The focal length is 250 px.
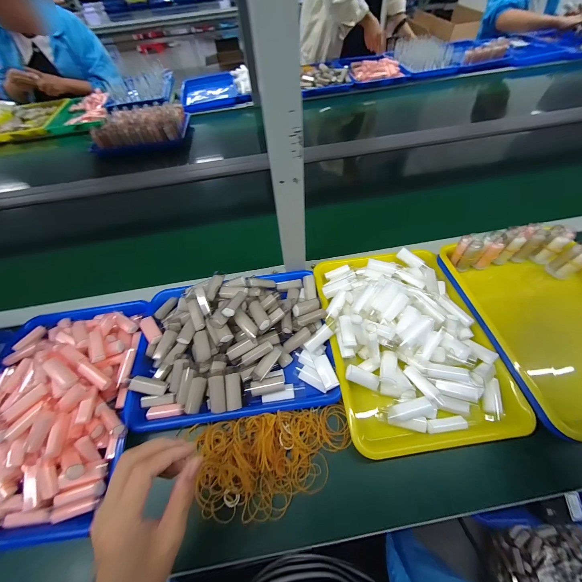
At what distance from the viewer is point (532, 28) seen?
3.588 feet

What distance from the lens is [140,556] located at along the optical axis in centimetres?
19.8

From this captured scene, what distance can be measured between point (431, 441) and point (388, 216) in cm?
215.5

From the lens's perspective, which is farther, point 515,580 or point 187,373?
point 515,580

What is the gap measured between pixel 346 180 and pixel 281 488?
180.4 cm

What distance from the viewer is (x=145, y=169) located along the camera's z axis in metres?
0.92

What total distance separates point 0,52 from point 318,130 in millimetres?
1328

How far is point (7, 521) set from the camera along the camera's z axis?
0.31 m

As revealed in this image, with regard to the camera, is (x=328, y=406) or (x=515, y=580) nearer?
(x=328, y=406)

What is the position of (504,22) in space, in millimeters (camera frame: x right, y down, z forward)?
(943, -1184, 1099)

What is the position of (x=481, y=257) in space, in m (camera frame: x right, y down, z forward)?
(0.344, -0.060, 0.450)

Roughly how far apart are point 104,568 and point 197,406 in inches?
7.09

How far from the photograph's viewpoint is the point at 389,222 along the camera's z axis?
221.0cm

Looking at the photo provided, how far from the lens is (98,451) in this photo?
1.128 ft

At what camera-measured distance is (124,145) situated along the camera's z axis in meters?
0.83

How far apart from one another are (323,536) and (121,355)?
16.06 inches

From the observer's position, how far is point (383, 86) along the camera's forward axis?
103.1 centimetres

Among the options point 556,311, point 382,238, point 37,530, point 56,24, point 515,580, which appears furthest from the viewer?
point 382,238

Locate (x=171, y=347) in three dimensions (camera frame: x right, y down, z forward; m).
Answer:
(-0.194, 0.092, 0.406)

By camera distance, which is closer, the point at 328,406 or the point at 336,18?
the point at 328,406

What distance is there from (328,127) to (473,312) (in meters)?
1.28

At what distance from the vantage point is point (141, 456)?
0.728 ft

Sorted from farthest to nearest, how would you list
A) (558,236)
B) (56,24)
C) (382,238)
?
(382,238), (56,24), (558,236)
